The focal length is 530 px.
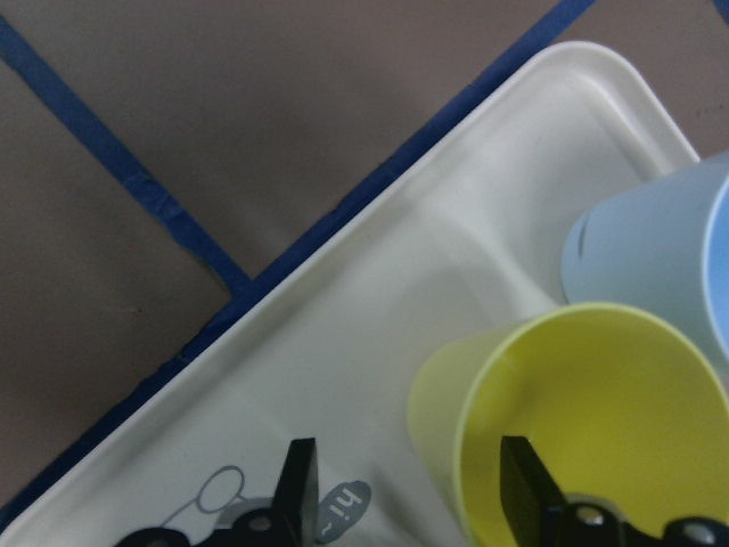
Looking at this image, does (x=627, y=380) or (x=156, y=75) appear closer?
(x=627, y=380)

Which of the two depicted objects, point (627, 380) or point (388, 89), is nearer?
point (627, 380)

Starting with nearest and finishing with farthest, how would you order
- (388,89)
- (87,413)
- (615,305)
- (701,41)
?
(615,305) → (87,413) → (388,89) → (701,41)

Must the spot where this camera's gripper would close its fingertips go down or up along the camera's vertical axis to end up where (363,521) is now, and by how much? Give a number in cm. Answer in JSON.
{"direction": "down", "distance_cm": 3.5}

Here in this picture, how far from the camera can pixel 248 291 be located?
193 millimetres

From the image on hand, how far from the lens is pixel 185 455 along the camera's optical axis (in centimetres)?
18.6

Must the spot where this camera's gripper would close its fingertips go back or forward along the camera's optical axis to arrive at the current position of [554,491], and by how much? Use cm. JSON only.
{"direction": "back", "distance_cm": 3.8}

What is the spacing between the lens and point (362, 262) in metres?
0.199

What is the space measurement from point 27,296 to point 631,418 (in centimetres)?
20.2

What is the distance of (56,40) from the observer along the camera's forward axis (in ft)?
0.585

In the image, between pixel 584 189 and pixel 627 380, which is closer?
pixel 627 380

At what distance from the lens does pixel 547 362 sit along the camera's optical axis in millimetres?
188

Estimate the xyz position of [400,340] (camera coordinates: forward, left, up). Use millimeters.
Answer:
(203, -13, -25)

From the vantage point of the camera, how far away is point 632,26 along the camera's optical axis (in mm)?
227

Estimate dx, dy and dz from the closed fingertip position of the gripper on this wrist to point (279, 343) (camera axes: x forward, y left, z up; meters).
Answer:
(0.033, 0.045, 0.033)

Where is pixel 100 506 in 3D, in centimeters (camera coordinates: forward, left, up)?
(18.0, 9.1, -7.9)

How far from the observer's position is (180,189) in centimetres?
18.8

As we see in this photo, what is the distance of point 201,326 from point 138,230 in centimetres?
4.0

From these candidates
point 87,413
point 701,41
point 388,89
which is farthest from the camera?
point 701,41

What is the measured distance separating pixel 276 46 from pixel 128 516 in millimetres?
175

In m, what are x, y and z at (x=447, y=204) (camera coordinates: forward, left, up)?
(0.206, -0.031, 0.028)

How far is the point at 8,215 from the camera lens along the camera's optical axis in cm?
17.6

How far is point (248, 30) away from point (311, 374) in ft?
0.420

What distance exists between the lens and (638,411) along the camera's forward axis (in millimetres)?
164

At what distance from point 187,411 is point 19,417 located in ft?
0.178

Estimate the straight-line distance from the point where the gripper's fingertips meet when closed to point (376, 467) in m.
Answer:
0.044

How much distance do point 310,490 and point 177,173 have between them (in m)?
0.117
